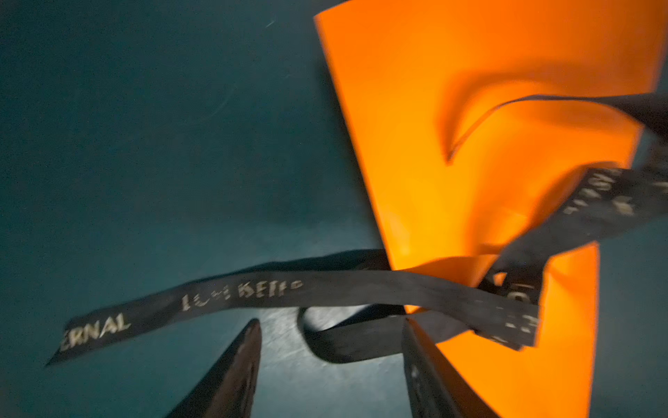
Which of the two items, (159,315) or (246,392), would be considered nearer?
(246,392)

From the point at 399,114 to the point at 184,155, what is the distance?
162 millimetres

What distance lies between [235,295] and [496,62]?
254 millimetres

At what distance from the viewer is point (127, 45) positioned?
16.7 centimetres

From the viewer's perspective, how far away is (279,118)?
7.16 inches

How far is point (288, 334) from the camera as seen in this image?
18.5 cm

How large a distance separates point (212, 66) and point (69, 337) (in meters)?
0.206

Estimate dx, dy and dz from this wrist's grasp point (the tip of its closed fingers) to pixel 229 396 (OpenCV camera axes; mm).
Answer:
(-28, 1, -27)

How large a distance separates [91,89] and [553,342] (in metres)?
0.408

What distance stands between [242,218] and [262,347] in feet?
0.314

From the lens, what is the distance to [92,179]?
165 millimetres

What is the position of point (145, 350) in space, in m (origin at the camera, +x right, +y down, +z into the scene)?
(-0.135, 0.101, 0.171)

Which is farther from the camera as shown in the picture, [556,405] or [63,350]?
[556,405]

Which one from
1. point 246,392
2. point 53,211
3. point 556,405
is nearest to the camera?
point 246,392

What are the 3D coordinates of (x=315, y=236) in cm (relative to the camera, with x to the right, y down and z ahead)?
(-1.2, 2.4, 18.7)

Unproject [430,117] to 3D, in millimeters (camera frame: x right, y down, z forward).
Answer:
(74, -60, 173)

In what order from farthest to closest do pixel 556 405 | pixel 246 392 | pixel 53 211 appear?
1. pixel 556 405
2. pixel 53 211
3. pixel 246 392

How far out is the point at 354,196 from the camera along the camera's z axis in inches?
7.43

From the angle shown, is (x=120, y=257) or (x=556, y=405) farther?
(x=556, y=405)

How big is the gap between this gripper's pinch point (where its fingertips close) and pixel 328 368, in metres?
0.122

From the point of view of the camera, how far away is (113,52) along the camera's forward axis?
0.165 metres

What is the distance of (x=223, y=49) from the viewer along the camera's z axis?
0.577 ft

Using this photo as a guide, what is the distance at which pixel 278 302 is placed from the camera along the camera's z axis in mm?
179

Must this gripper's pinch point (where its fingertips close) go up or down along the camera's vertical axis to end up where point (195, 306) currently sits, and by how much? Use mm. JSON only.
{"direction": "down", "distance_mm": 21}

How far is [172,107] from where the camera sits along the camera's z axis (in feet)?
0.562

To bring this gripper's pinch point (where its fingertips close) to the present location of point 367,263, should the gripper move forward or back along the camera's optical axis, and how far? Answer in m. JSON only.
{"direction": "forward", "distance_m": 0.098}

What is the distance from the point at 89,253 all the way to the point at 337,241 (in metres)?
0.177
